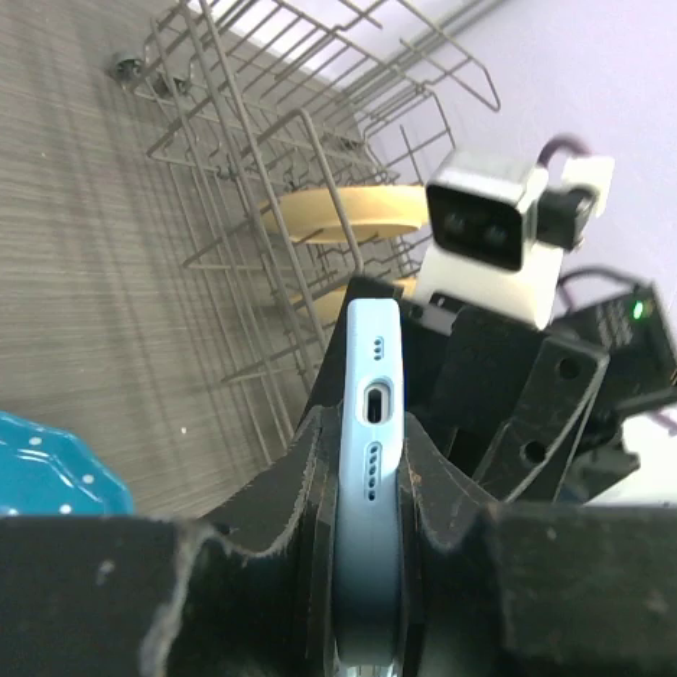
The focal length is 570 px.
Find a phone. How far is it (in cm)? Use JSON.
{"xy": [367, 533], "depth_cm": 9.6}
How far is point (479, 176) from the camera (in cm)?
21.2
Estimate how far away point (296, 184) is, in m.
0.740
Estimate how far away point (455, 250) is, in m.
0.241
